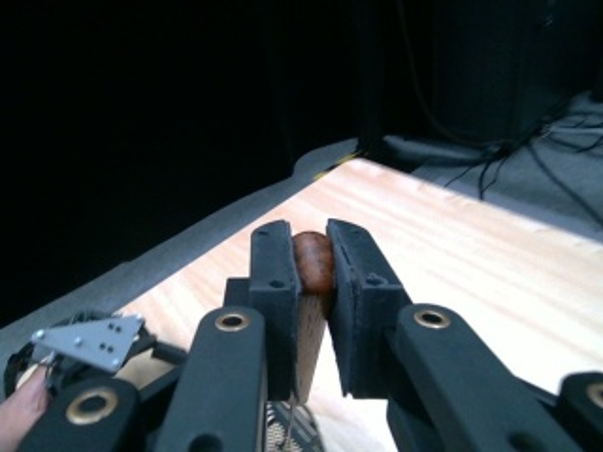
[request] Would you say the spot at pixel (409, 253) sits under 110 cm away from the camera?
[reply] yes
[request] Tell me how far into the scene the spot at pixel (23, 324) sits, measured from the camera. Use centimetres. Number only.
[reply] 137.1
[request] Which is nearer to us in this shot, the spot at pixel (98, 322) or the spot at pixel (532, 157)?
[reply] spot at pixel (98, 322)
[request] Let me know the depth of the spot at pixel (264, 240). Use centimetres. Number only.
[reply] 9.3
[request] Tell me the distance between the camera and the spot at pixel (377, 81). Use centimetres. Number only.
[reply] 159.5
